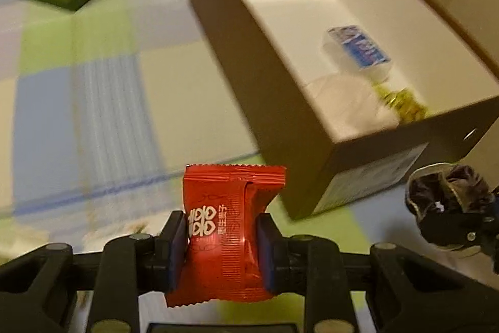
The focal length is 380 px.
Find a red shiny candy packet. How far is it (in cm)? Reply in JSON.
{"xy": [223, 237], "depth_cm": 14.3}
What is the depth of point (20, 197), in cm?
30.8
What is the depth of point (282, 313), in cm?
27.4
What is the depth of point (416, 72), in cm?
45.0
